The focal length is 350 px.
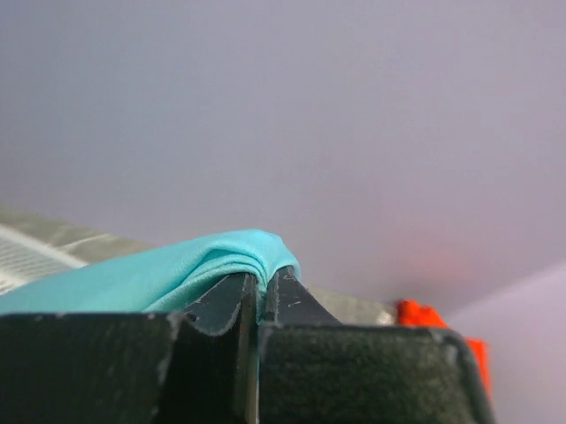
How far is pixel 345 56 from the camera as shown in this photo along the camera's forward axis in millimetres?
415

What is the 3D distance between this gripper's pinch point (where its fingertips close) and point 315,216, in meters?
0.499

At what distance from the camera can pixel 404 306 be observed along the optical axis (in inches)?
32.51

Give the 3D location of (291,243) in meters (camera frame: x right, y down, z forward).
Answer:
(0.019, 0.059, 0.702)

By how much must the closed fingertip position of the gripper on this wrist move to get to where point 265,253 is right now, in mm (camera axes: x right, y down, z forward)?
(0, -3, -23)

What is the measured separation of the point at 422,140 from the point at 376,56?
0.538 ft

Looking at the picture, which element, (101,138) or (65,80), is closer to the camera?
(65,80)

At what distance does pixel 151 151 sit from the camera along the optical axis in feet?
1.676

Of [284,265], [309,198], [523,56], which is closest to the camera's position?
[284,265]

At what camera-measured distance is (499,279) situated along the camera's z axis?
0.868 metres

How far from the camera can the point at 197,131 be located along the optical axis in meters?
0.488

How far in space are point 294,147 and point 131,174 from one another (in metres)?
0.260

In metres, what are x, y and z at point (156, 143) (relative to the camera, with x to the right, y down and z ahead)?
(-0.181, -0.103, 0.500)

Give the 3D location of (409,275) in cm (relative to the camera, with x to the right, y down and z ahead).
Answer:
(30.4, 14.6, 82.4)

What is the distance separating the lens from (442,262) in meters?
0.791

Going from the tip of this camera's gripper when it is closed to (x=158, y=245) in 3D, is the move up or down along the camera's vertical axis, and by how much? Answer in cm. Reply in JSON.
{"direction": "down", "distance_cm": 4.3}

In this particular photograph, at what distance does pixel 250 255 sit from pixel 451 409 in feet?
0.325

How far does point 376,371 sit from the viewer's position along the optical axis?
1.20 inches

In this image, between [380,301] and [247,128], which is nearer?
[247,128]

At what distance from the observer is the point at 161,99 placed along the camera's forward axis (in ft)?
1.472

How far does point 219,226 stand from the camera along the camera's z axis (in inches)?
25.59

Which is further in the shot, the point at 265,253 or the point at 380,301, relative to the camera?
the point at 380,301

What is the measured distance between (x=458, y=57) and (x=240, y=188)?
0.360 m

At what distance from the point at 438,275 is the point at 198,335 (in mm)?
890

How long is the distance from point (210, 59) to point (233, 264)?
365 millimetres

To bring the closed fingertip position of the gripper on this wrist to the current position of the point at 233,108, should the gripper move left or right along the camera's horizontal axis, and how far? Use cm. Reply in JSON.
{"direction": "left", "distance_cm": 5.8}

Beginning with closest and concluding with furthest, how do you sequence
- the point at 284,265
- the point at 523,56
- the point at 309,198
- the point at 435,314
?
the point at 284,265 → the point at 523,56 → the point at 309,198 → the point at 435,314
